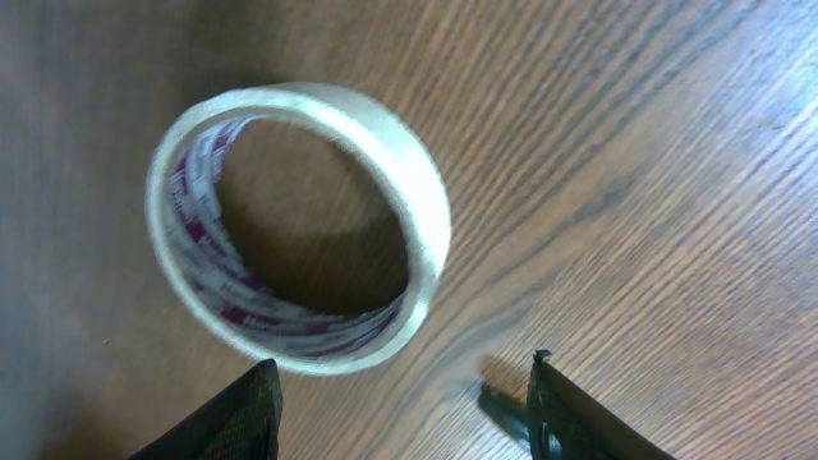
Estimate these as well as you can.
Prompt: lateral offset of the pale tape roll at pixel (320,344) from the gripper fingers?
Response: Left by 2.9 centimeters.

Prompt: Quick check: fingertips to the pale tape roll, along the approach axis, how far?
Response: Approx. 4.0 centimeters.

